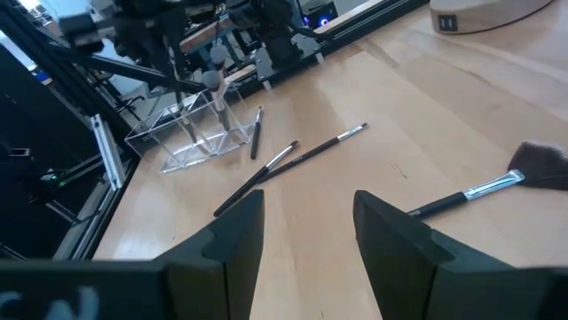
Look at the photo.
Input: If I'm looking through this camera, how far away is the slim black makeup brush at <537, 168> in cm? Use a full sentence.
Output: From the lens, the slim black makeup brush at <537, 168> is about 20.2 cm away.
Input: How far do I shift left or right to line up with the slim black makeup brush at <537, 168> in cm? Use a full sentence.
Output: With respect to the gripper tips, the lateral displacement of the slim black makeup brush at <537, 168> is 17.0 cm right.
